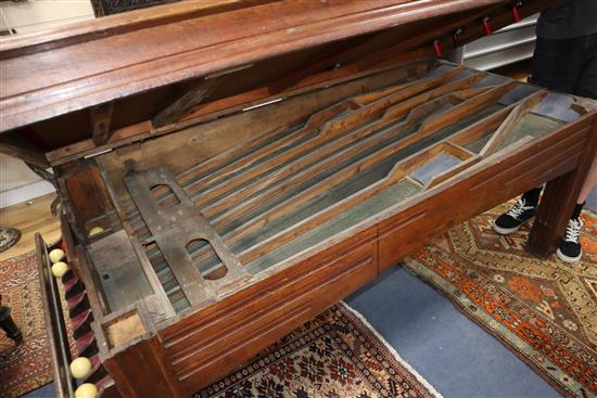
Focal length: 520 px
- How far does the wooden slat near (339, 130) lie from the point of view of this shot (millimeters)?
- 2233 millimeters
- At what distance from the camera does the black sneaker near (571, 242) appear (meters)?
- 2.593 meters
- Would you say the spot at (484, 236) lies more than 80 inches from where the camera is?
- Yes
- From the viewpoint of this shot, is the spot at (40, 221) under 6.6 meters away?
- Yes
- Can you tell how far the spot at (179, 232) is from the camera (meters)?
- 1.756 meters
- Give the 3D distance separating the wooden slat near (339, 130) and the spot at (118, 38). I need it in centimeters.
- 119.3 centimeters
